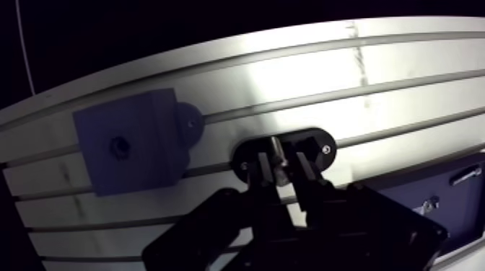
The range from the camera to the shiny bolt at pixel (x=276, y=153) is 7.3 in.
